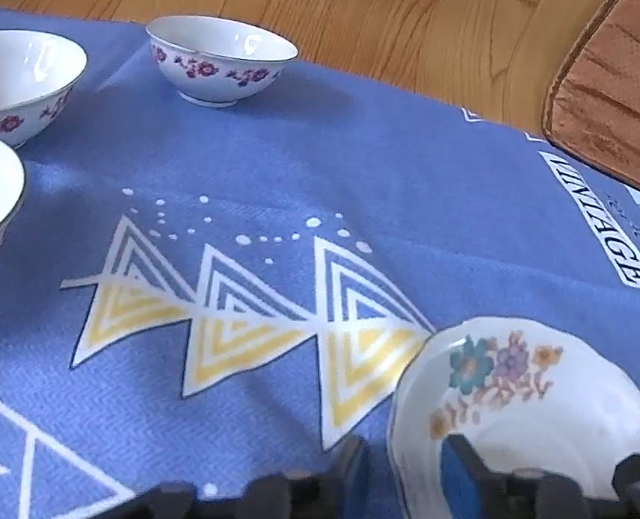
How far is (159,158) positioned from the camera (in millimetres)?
264

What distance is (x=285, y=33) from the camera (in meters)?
0.458

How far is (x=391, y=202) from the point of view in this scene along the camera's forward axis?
0.289m

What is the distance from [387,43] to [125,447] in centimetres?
42.8

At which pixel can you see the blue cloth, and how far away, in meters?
(267, 181), 0.271 meters

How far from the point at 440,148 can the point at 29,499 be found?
0.323 m

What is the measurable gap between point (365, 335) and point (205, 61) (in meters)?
0.176

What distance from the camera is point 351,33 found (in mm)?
469

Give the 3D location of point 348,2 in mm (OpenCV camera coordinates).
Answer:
(18, -233, 466)

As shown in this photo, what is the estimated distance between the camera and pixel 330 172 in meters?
0.294

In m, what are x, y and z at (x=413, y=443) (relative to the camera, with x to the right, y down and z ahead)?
(0.026, 0.053, 0.153)

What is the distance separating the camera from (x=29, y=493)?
0.415 ft

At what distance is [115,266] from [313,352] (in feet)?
0.263

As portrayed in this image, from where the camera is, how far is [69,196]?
0.221 meters

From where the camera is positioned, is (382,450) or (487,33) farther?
(487,33)

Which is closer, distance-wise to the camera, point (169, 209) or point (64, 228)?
point (64, 228)

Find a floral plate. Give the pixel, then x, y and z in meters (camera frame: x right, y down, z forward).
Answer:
[540, 405], at (0.075, 0.050, 0.176)

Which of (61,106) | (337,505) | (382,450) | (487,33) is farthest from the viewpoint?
(487,33)

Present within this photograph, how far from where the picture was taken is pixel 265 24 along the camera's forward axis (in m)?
0.454
